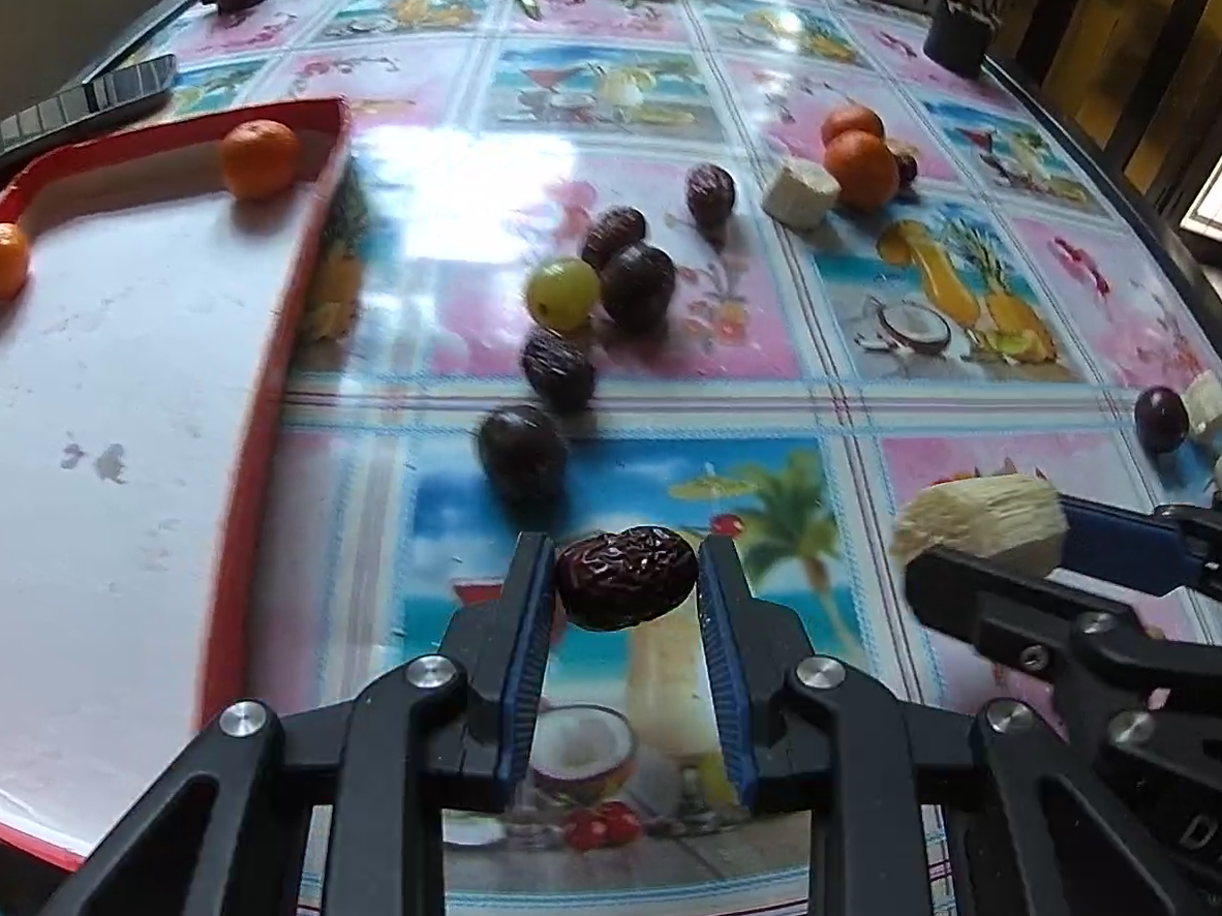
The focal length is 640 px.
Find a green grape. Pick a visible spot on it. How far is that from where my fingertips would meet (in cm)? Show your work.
Where the fingertips would meet: pixel (624, 553), depth ≈ 13.1 cm
Green grape: pixel (560, 292), depth ≈ 20.0 cm
Ahead = object depth − fingertip depth = 20.0 − 13.1 = 6.9 cm
Right of the fingertips ≈ -2.0 cm
Down from the fingertips ≈ -6.5 cm
Distance = √(ahead² + right² + down²) = √(6.9² + (-2.0)² + (-6.5)²) = 9.7 cm
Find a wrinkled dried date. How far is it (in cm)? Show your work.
Location: (618, 581)
Edges: (620, 533), (636, 624)
Size in the image = √((636 − 620)² + (624 − 533)²) = 92 px
Actual size ≈ 1.7 cm
Distance = focal length × actual size / size in the image = 640 × 1.7 / 92 = 11.8 cm
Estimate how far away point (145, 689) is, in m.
0.118
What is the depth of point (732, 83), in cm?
35.4
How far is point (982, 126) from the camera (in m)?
0.387
